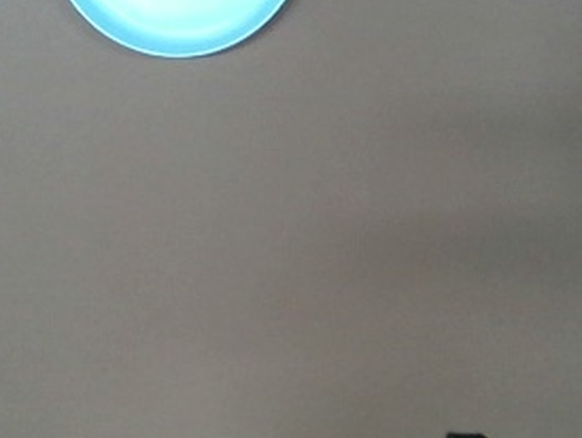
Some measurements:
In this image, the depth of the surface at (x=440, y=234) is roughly 63.1 cm.
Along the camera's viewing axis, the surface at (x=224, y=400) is 66.4 cm out.
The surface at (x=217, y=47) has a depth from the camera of 57.9 cm.
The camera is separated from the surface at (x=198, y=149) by 61.5 cm.
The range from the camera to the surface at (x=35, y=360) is 65.6 cm.
